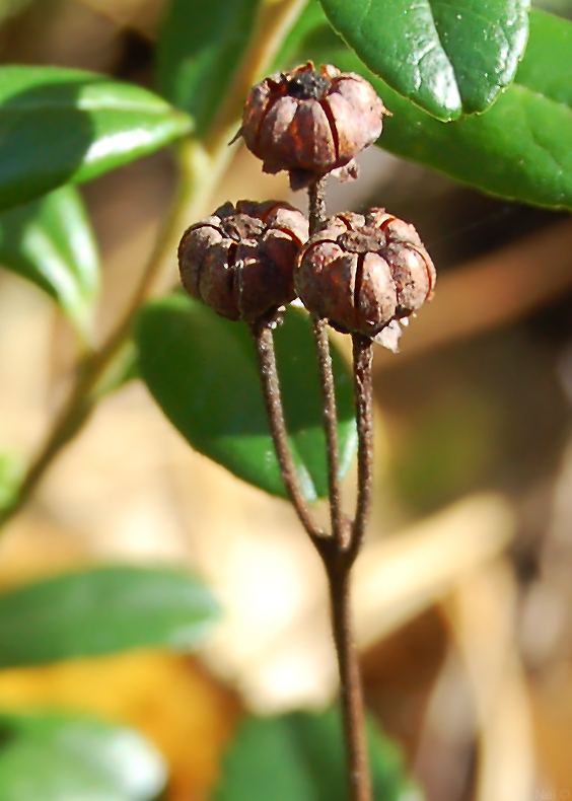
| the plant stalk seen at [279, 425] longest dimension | 10mm. |
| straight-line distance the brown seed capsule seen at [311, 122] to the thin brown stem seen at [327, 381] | 11mm. |
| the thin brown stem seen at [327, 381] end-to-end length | 16mm. |
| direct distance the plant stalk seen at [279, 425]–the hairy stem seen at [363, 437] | 5mm. |
